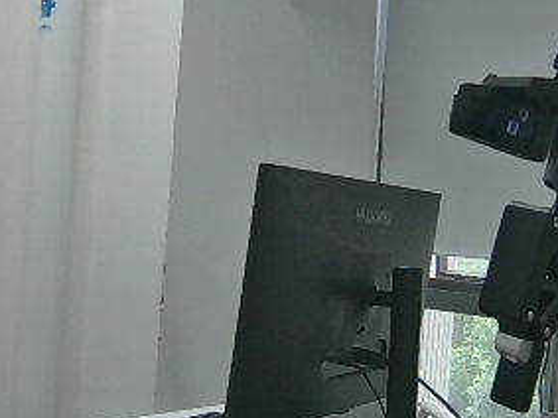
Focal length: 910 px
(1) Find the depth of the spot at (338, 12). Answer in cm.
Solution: 294.0cm.
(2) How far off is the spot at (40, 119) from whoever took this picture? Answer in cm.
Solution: The camera is 255.1cm from the spot at (40, 119).
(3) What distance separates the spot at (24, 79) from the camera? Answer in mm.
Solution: Estimated at 2634mm.
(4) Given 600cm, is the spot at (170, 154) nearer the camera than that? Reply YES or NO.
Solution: YES.
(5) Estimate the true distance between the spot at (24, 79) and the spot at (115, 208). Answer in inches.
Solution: Approximately 18.8in.
